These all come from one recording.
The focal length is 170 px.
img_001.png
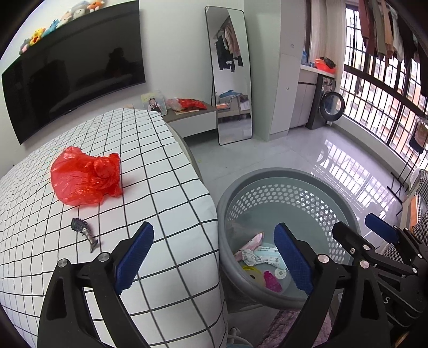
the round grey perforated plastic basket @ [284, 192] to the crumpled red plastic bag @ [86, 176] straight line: 38 centimeters
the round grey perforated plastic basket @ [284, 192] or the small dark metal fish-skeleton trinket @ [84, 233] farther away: the round grey perforated plastic basket
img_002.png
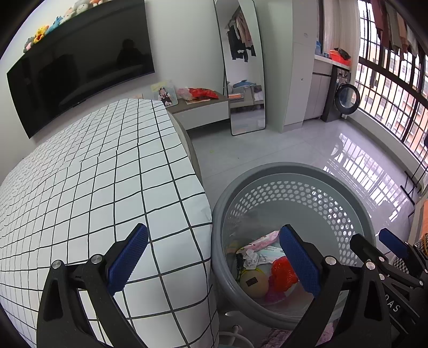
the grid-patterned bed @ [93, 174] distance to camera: 24 centimeters
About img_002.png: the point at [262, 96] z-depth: 147 centimeters
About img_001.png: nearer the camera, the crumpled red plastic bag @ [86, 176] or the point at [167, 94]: the crumpled red plastic bag @ [86, 176]
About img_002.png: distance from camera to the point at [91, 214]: 18 centimeters
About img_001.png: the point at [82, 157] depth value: 18 centimeters
